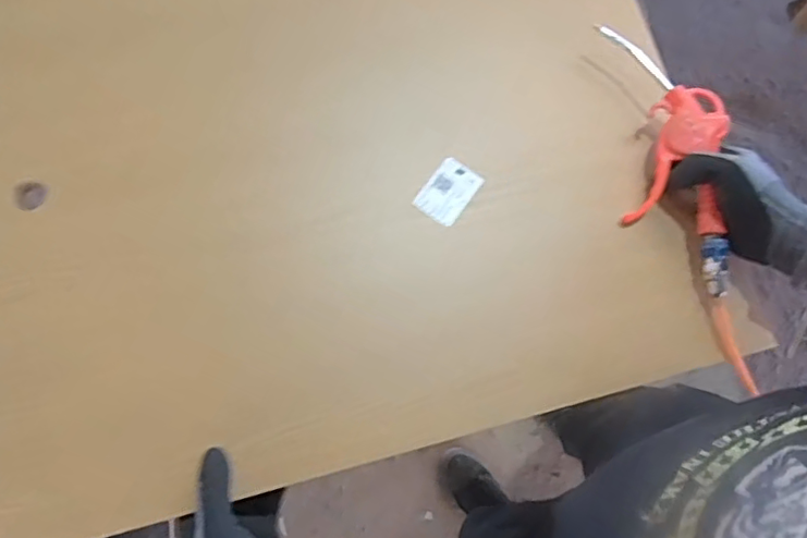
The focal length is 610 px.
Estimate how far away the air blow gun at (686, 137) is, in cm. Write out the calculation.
Endpoints: (600, 27), (723, 295)
Real span: about 27.4 cm
Span in pixels = sqrt((723 - 600)^2 + (295 - 27)^2) = 295 px
Depth = focal length * real span / span in pixels = 610 * 27.4 / 295 = 56.7 cm
